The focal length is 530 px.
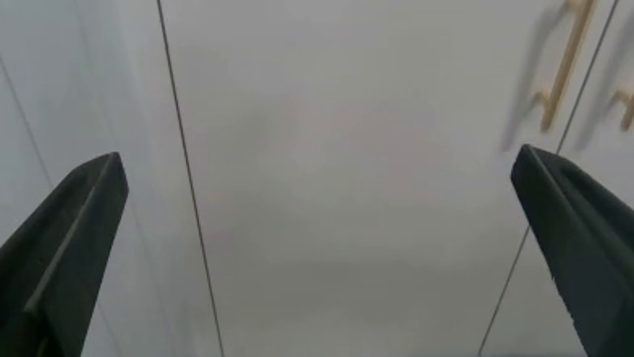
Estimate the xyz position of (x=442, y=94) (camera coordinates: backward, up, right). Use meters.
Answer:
(-0.529, 0.082, 0.122)

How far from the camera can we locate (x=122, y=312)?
41.6 centimetres

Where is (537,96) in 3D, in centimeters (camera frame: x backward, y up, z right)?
(-54.1, 8.2, 21.9)

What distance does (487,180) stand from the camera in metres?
0.607

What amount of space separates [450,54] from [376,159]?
0.438 ft

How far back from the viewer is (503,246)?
682 mm

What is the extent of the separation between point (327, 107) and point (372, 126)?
0.176 ft

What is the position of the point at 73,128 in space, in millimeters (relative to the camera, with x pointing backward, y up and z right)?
(-327, 32, -154)

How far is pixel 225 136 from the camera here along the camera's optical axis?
20.95 inches

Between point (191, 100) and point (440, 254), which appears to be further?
point (440, 254)

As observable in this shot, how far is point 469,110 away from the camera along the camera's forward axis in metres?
0.545

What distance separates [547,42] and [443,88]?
99mm

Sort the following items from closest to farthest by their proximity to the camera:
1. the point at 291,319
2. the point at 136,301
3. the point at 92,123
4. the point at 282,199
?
the point at 92,123 → the point at 136,301 → the point at 282,199 → the point at 291,319

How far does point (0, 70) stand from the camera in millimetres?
243

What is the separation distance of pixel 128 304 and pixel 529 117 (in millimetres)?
430

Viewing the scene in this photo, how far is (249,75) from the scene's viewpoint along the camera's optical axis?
1.608 feet

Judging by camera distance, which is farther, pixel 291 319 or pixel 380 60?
pixel 291 319

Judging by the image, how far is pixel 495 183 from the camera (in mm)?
610

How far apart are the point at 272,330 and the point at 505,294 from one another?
33.2 centimetres

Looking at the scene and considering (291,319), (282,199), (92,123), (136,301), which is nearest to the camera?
(92,123)

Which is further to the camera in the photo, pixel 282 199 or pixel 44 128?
pixel 282 199

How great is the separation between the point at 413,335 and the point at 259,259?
29.5 cm

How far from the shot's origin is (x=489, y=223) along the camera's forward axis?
2.142 ft
